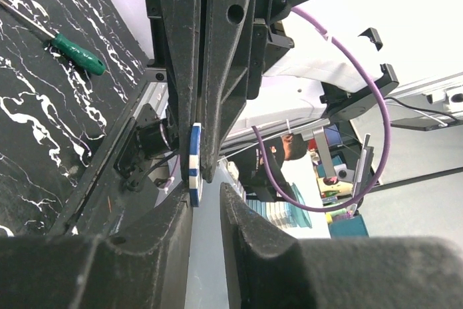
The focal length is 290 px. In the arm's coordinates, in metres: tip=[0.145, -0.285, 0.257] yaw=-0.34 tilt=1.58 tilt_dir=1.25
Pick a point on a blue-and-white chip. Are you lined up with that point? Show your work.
Blue-and-white chip: at (195, 163)
Spot straight below the gripper: left of the picture
Offset right in the picture ≈ -0.027 m, after correcting for the viewing angle (in raw pixels, the point is right of the landing spot)
Offset up in the picture ≈ -0.007 m
Picture right, in the arm's axes = (cos(yaw), sin(yaw)) = (cos(-0.34), sin(-0.34)) = (0.943, -0.333)
Picture up, in the arm's axes = (-sin(yaw), cos(yaw)) = (0.333, 0.943)
Move = offset right · picture right + offset up · picture up = -0.027 · (0.943, -0.333) + (-0.007) · (0.333, 0.943) = (-0.028, 0.002) m
Goal = tip + move = (0.145, -0.285) + (-0.028, 0.002) = (0.117, -0.283) m
Distance to move = √((-0.028)² + 0.002²) = 0.028 m
Lined up (within 0.02 m)? 0.028 ≥ 0.02, so no
